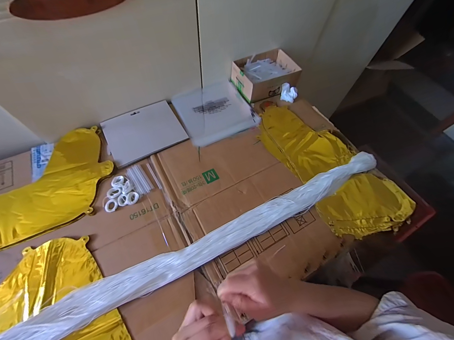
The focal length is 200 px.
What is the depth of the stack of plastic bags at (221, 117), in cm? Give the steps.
Opposite edges: (183, 124), (245, 99)
Actual size ~ 20.1 cm
Size in pixels = sqrt((245 - 183)**2 + (124 - 99)**2) = 67 px
Depth = focal length * actual size / size in pixels = 200 * 20.1 / 67 = 60.0 cm
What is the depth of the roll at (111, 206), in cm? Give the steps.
Opposite edges: (104, 206), (118, 206)
Actual size ~ 3.0 cm
Size in pixels = 118 - 104 = 14 px
Depth = focal length * actual size / size in pixels = 200 * 3.0 / 14 = 42.9 cm
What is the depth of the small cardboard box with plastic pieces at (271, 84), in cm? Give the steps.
Opposite edges: (233, 84), (297, 64)
Actual size ~ 21.4 cm
Size in pixels = sqrt((297 - 233)**2 + (84 - 64)**2) = 67 px
Depth = focal length * actual size / size in pixels = 200 * 21.4 / 67 = 63.9 cm
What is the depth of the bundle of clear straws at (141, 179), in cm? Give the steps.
Opposite edges: (131, 166), (147, 193)
Actual size ~ 7.5 cm
Size in pixels = sqrt((147 - 131)**2 + (193 - 166)**2) = 31 px
Depth = focal length * actual size / size in pixels = 200 * 7.5 / 31 = 48.4 cm
